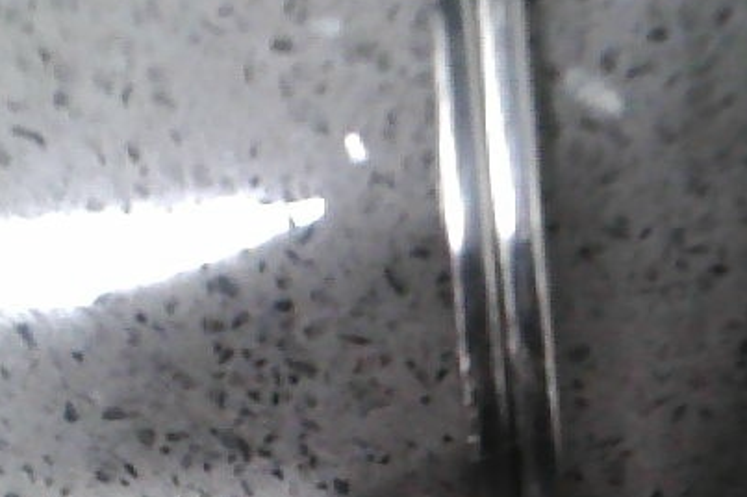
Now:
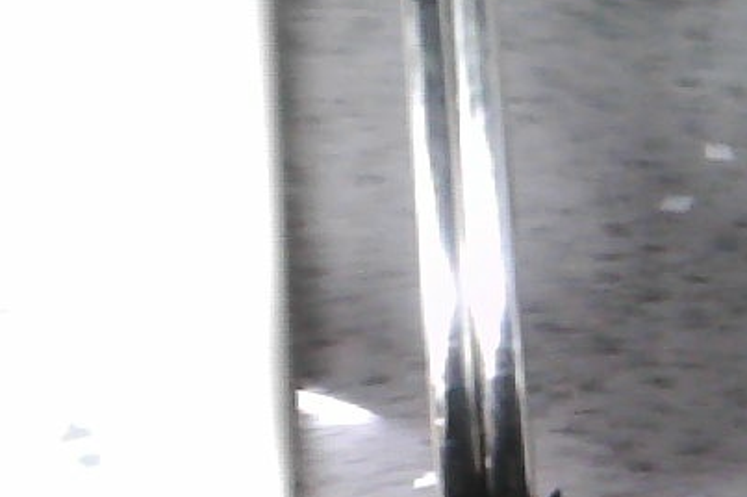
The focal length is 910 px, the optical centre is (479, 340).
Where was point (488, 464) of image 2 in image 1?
moved
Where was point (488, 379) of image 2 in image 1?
moved
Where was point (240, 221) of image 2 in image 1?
out of view
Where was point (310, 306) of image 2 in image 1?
out of view
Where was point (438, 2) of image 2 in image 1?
moved
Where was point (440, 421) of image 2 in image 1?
moved
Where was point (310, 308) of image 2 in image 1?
out of view
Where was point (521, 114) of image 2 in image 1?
out of view
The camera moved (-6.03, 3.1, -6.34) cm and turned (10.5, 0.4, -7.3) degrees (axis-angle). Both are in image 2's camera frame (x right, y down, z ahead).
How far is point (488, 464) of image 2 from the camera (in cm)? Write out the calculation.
Match in image 1: it moved, so can't triangulate
Depth ≈ 10.2 cm
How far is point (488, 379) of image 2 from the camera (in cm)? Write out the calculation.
Match in image 1: it moved, so can't triangulate
Depth ≈ 10.0 cm
